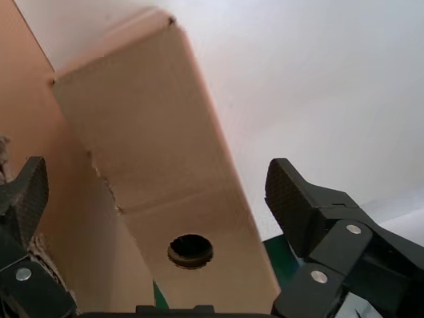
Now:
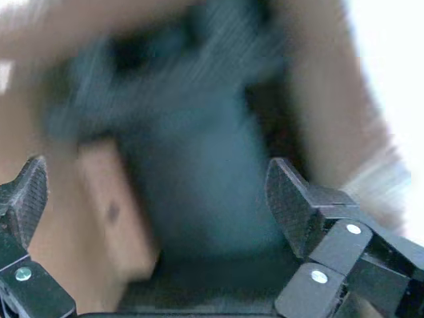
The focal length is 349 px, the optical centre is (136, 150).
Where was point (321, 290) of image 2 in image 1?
on the gripper
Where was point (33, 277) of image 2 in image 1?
on the gripper
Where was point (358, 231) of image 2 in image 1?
on the gripper
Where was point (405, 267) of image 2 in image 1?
on the gripper
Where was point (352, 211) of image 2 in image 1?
on the gripper
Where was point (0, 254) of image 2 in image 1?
on the gripper
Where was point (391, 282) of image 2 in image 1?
on the gripper
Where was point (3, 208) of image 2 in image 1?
on the gripper
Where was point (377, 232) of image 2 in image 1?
on the gripper
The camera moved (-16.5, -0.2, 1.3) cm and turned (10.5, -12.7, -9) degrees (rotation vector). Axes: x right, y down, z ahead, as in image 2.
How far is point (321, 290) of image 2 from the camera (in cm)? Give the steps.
In image 1: it moves with the camera, so can't triangulate
Depth ≈ 7.8 cm
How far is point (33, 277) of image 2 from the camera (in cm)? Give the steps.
In image 1: it moves with the camera, so can't triangulate
Depth ≈ 8.4 cm
